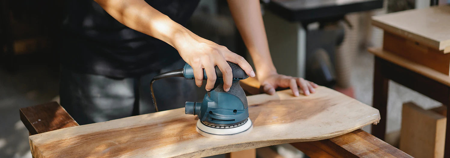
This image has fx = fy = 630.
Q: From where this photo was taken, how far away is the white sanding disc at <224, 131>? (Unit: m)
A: 1.41 m
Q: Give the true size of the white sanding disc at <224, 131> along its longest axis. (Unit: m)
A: 0.12 m
